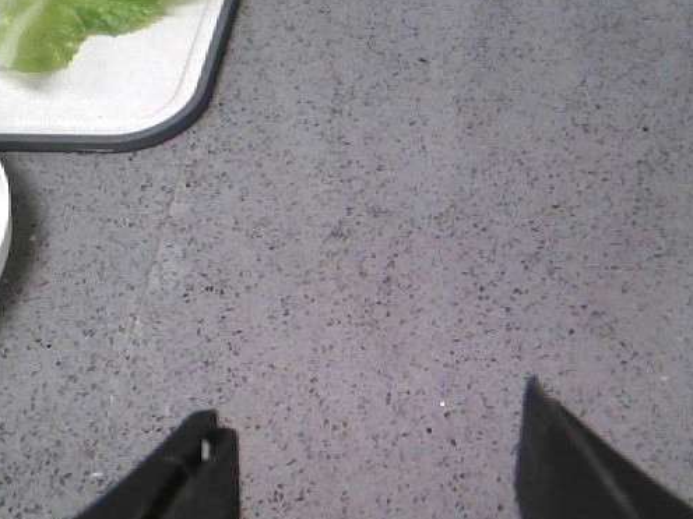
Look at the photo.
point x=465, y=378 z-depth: 10.8 inches
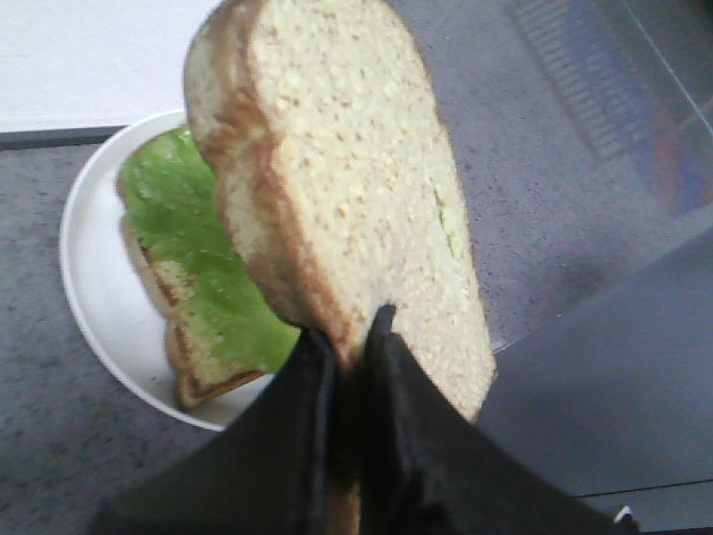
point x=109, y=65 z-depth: 12.2 inches
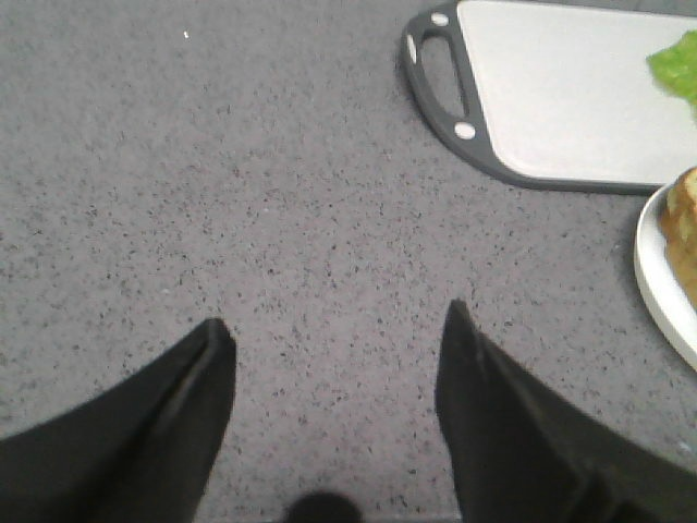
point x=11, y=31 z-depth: 16.2 inches
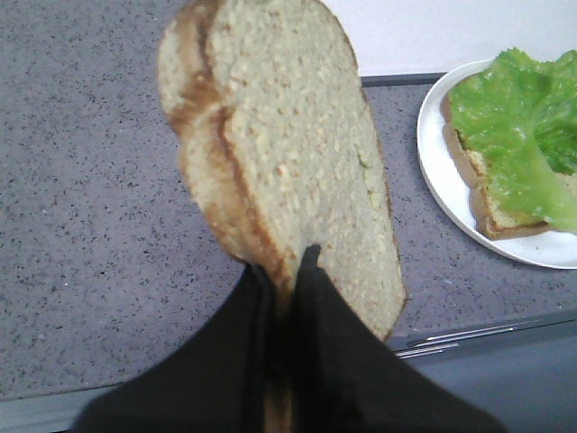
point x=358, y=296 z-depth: 5.9 inches
